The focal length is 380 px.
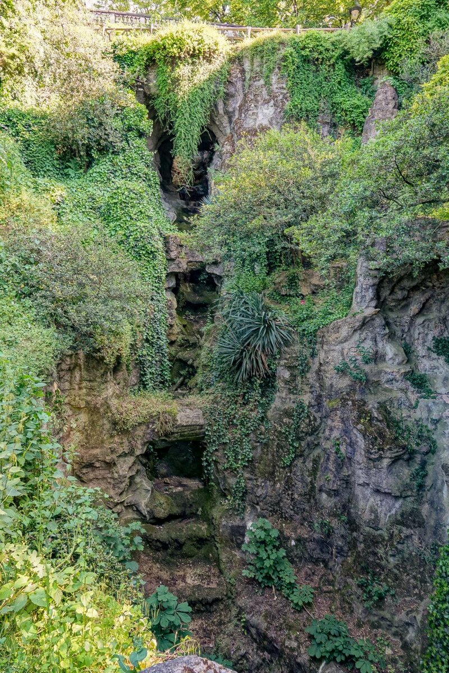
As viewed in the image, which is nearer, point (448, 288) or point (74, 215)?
point (448, 288)

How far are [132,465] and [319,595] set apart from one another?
4.64 meters

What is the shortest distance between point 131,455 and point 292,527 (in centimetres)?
383

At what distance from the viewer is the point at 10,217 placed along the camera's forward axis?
8.81 metres

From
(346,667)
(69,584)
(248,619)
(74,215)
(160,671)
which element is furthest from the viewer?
(74,215)

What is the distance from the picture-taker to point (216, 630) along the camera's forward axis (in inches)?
301

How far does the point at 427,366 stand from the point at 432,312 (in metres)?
1.03

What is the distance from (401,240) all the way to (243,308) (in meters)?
4.21

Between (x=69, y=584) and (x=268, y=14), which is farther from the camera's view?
(x=268, y=14)

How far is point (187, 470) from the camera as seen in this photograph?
10328 millimetres

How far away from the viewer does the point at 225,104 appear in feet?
48.9

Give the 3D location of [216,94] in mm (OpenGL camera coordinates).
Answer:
(-289, 9238, -14672)

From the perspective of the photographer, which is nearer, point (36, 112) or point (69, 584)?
point (69, 584)

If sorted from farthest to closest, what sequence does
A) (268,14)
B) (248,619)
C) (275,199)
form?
(268,14) → (275,199) → (248,619)

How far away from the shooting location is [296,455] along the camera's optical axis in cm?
842

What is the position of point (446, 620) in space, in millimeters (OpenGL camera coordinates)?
(3239, -4149, -5613)

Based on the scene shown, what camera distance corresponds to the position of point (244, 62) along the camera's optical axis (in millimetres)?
14773

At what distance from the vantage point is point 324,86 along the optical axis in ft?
47.3

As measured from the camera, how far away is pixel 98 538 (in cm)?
452

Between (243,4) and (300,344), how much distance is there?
20405 millimetres

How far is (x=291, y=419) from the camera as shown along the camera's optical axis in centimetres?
860

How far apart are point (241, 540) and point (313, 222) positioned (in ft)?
23.0

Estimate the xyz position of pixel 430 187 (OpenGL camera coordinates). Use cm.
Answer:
(319, 231, -595)
